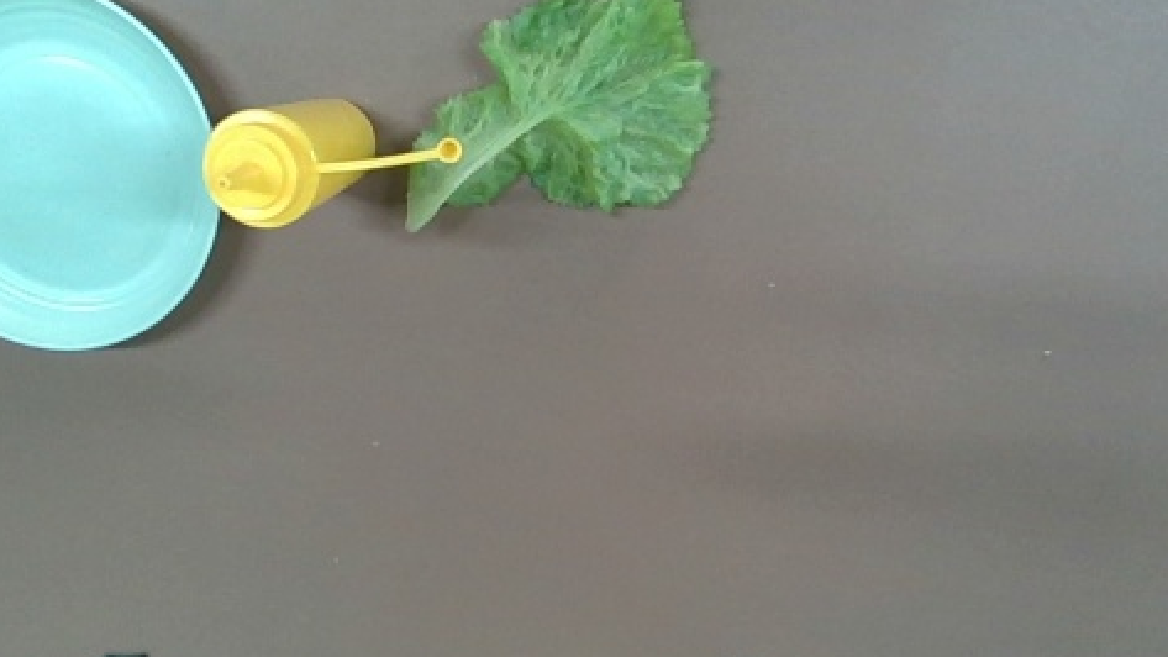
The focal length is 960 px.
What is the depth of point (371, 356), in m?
0.55
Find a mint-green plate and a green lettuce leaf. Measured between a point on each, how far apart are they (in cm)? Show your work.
Mint-green plate: at (35, 132), depth ~ 52.5 cm
Green lettuce leaf: at (593, 109), depth ~ 48.4 cm
Offset in the image plane ~ 30.4 cm
Depth offset = 52.5 - 48.4 = 4.1 cm
Distance = sqrt(offset in the image plane**2 + depth offset**2) = sqrt(30.4**2 + 4.1**2) = 30.7 cm
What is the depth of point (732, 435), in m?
0.55
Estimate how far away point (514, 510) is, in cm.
57.0
